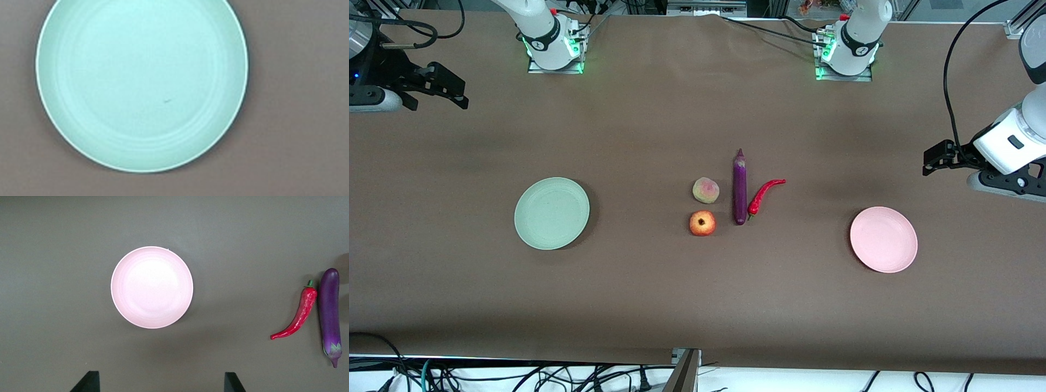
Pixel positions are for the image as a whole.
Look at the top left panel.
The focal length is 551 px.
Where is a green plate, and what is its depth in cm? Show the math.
Position in the image: (142, 64)
Endpoints: (37, 80), (247, 50)
Size in pixels = sqrt((247 - 37)^2 + (80 - 50)^2) = 212 px
Real size: about 22.7 cm
Distance from the camera = focal length * real size / size in pixels = 551 * 22.7 / 212 = 59.0 cm
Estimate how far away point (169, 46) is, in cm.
59.5
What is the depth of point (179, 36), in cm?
59.3
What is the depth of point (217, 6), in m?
0.579
